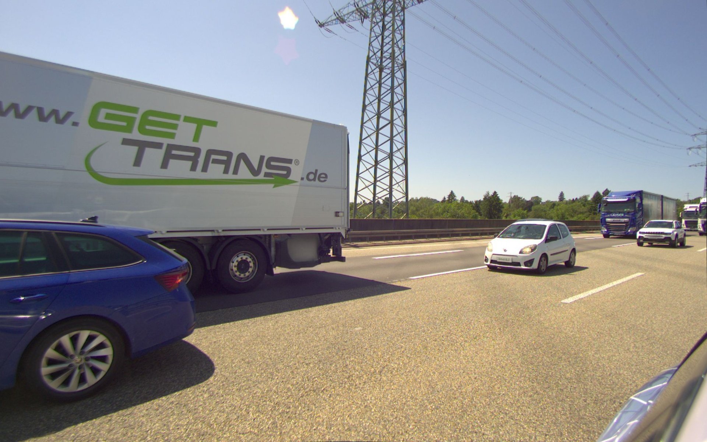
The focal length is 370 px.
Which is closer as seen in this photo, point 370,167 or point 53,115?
point 53,115

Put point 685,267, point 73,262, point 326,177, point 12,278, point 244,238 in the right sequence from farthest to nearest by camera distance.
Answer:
1. point 685,267
2. point 326,177
3. point 244,238
4. point 73,262
5. point 12,278

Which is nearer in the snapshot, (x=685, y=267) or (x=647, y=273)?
(x=647, y=273)

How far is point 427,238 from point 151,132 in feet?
65.4

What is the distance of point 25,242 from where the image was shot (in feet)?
9.64

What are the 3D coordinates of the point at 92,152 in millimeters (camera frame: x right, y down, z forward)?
(-3933, -945, 5609)

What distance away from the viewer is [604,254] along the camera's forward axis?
15659 mm

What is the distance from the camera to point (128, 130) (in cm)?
591

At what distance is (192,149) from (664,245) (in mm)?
25517

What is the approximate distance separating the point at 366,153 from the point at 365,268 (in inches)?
1821

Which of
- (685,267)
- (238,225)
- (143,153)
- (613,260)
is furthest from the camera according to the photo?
(613,260)

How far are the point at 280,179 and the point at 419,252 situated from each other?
32.5 ft

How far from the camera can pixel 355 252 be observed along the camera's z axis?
1572 centimetres

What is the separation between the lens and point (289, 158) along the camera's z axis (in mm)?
7881

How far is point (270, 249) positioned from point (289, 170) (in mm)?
1738

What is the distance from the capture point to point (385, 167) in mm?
60075

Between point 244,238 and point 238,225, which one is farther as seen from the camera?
point 244,238

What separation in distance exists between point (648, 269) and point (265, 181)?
11.4m

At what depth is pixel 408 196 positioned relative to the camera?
191ft

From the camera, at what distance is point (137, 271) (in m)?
3.36

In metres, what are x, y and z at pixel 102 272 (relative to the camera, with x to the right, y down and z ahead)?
(-2.14, 0.46, 3.16)

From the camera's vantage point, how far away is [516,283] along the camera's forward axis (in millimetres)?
8528

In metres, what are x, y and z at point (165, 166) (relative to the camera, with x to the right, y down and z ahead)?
(-3.14, -0.83, 6.27)
